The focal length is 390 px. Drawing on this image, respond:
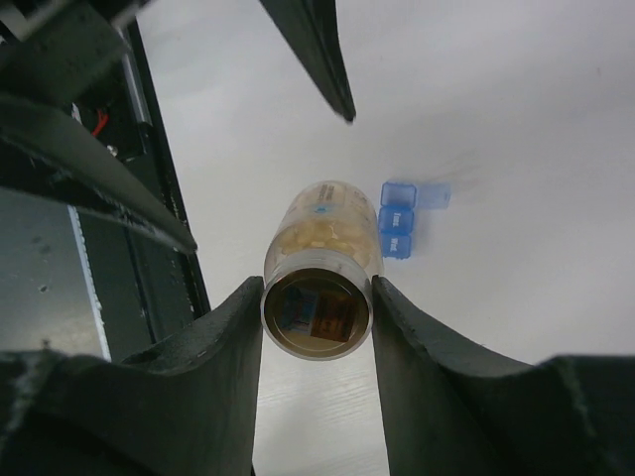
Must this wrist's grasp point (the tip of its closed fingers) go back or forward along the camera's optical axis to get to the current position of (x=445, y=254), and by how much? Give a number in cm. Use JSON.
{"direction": "forward", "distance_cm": 30.3}

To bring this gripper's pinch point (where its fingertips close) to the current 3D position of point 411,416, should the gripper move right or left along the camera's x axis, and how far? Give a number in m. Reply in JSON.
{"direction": "right", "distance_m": 0.020}

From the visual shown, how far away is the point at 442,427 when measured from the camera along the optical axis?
0.214ft

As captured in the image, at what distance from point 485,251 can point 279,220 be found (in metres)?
0.247

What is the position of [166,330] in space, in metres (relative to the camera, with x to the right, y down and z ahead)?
(-0.194, 0.113, 0.482)

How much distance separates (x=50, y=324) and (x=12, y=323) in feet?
0.177

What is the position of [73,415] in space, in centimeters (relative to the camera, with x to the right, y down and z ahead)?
(-2.5, 1.7, 3.8)

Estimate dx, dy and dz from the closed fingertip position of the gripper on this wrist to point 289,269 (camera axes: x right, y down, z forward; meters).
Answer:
(-0.010, -0.007, -0.015)

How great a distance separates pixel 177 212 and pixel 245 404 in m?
0.435

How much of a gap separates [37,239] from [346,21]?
0.496m

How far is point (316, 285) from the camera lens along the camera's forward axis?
0.134 m

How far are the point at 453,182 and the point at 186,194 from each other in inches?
13.08

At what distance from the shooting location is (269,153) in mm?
486

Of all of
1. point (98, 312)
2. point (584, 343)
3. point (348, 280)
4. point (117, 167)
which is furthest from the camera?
point (98, 312)

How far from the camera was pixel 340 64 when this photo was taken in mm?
158

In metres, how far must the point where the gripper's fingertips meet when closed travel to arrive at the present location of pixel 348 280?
0.020

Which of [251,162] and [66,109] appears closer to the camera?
[66,109]

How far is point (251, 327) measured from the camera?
0.115m

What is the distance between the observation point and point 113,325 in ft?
1.602

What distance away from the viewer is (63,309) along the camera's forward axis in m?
0.499

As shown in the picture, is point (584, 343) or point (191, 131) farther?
point (191, 131)

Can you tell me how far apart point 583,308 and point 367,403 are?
0.875ft

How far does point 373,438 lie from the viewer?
0.445 m

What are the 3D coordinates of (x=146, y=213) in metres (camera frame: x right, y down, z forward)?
(-0.070, -0.011, 0.154)

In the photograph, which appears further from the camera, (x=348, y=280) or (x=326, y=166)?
(x=326, y=166)

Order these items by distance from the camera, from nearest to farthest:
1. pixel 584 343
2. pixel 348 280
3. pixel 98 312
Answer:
pixel 348 280
pixel 584 343
pixel 98 312

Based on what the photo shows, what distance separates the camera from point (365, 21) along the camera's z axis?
485 mm
